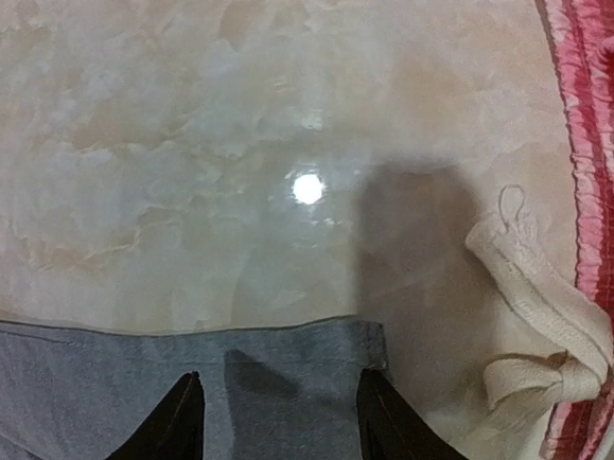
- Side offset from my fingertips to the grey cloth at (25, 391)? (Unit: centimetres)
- Something like 13.4 cm to the left.
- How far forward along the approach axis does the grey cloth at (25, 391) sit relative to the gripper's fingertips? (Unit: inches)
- Something like 1.0 in.
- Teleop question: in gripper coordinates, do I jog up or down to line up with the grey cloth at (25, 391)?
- Shift down.
